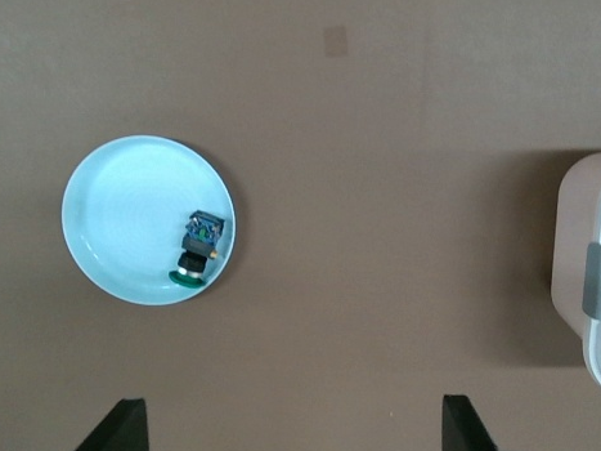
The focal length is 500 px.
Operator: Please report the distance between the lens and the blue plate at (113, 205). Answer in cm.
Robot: 55.6 cm from the camera.
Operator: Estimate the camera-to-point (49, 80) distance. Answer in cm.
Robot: Approximately 53.3 cm.
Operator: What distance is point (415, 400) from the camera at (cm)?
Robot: Roughly 59.1 cm.
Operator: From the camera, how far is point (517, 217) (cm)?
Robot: Its depth is about 53.8 cm.
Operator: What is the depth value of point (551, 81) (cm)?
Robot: Point (551, 81) sits about 50.5 cm away.
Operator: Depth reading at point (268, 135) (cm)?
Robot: The camera is 53.3 cm from point (268, 135).
